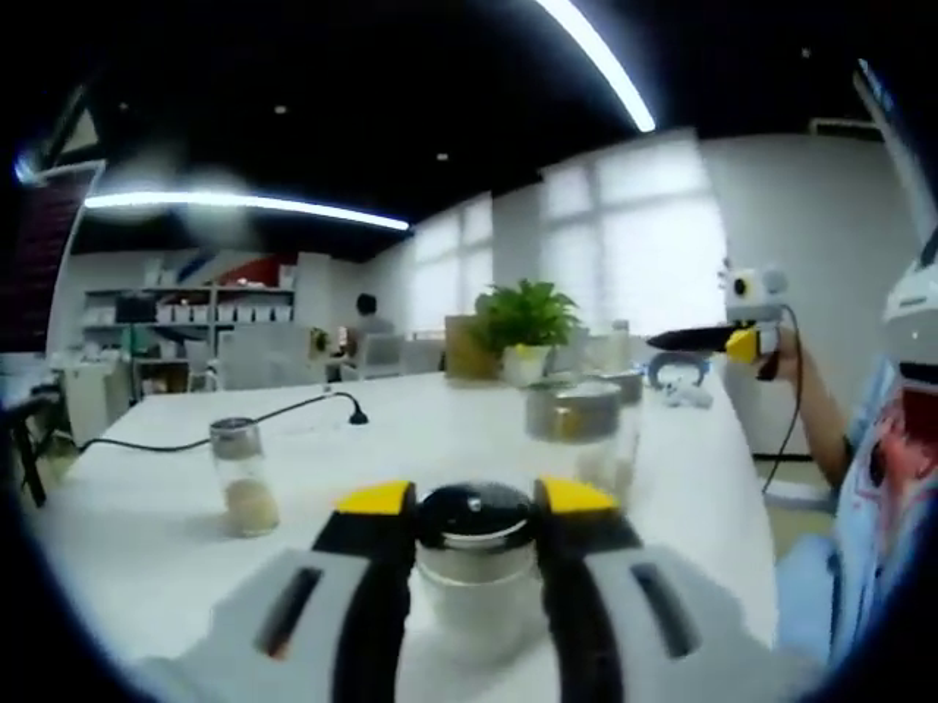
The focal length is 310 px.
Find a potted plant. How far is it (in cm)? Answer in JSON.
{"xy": [522, 321], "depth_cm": 101.9}
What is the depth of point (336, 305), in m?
4.93
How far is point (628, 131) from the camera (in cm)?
209.6
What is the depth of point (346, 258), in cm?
512.1
